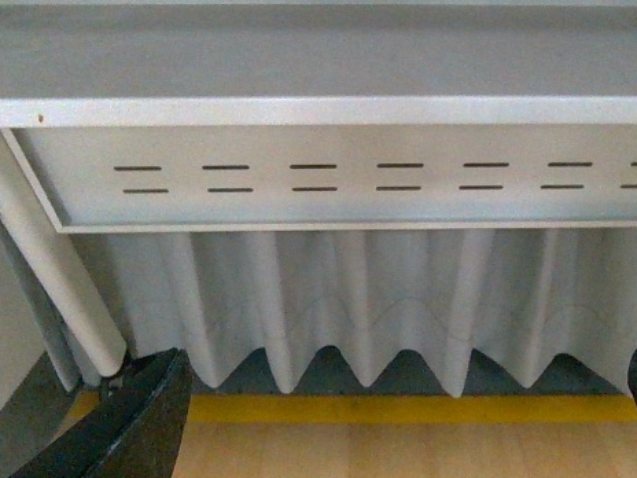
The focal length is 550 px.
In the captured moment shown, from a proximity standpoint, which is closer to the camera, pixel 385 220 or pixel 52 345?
pixel 385 220

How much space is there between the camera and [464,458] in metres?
0.715

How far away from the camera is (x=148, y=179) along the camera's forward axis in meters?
0.553

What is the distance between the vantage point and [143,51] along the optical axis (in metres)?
0.438

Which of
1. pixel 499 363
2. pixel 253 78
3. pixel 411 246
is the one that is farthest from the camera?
pixel 499 363

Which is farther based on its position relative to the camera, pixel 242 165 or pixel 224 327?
pixel 224 327

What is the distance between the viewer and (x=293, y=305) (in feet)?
2.422

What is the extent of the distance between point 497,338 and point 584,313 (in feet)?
0.408

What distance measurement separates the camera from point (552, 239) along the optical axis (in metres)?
0.641

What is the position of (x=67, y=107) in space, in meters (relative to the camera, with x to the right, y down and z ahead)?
(-0.168, -0.088, 0.377)

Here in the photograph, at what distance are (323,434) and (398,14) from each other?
21.46 inches

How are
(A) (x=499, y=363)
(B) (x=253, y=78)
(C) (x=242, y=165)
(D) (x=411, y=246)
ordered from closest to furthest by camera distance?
(B) (x=253, y=78) < (C) (x=242, y=165) < (D) (x=411, y=246) < (A) (x=499, y=363)

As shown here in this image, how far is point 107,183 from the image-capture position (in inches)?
21.43

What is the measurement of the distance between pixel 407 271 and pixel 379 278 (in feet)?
0.118

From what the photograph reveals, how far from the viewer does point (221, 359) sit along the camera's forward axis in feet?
2.591

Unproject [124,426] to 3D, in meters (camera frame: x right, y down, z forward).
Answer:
(-0.027, 0.027, 0.079)

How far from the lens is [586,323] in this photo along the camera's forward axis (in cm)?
73.9

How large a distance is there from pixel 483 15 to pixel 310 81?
0.225 m

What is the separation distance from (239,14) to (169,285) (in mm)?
378

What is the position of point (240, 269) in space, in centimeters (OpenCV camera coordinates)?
(-10.5, 4.2, 75.8)

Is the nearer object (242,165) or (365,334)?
(242,165)

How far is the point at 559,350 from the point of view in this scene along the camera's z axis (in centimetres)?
77.5

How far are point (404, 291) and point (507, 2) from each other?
14.31 inches
